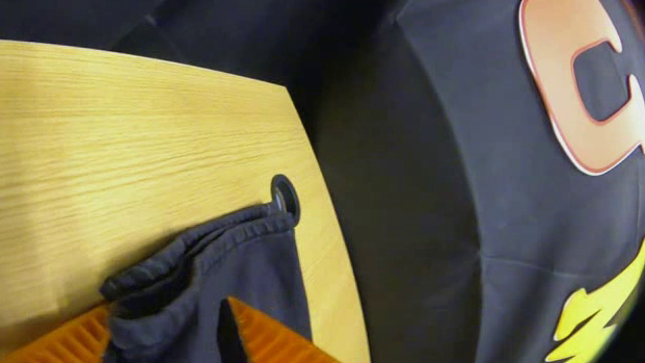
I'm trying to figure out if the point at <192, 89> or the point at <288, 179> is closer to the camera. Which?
The point at <192, 89>.
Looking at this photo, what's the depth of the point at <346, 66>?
Around 42.0 cm.
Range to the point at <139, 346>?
Around 10.4 cm.
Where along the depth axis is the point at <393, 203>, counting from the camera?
Around 43.0 cm.
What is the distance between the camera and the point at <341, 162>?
Around 45.0 cm.
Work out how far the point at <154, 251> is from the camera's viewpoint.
Around 15.1 cm.
